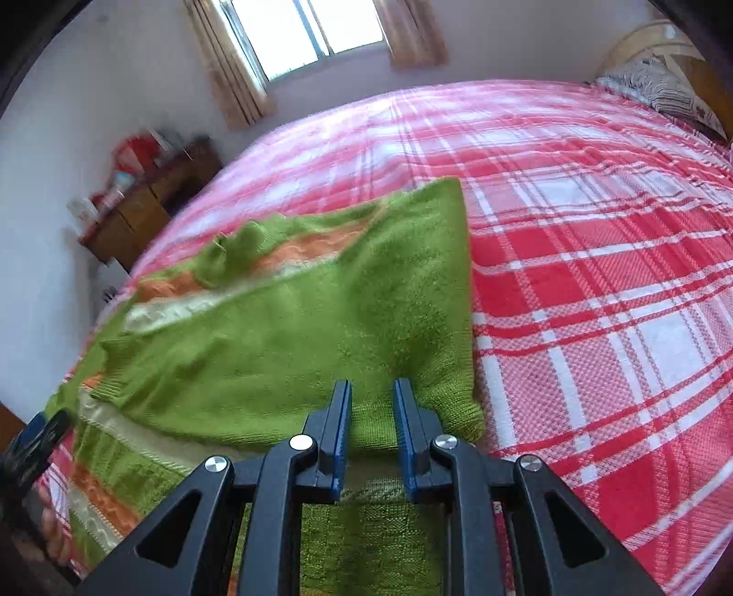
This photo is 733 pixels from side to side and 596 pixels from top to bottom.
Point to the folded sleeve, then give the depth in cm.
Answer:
(321,329), 15.5 cm

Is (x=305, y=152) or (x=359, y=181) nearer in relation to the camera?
(x=359, y=181)

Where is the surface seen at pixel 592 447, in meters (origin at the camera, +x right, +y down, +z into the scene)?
(0.088, 0.051, 0.075)

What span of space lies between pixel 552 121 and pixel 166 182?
1.898 meters

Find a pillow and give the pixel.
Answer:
(663, 91)

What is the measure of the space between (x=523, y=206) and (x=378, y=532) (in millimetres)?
229

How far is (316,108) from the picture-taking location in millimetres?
1541

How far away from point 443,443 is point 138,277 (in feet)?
1.671

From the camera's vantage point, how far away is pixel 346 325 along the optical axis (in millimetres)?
151

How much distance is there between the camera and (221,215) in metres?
0.384

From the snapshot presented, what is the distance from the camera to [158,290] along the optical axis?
265 millimetres

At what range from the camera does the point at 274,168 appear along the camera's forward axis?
0.470m

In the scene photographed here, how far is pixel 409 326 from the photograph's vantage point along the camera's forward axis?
4.93 inches

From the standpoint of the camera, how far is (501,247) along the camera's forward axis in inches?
6.41

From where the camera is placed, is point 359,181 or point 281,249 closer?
point 281,249

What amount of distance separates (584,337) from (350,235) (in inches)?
6.82

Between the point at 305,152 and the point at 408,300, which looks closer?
the point at 408,300

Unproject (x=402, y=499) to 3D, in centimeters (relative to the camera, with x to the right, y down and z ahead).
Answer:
(1.3, 6.9, 9.0)

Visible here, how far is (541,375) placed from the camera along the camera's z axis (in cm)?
10.5
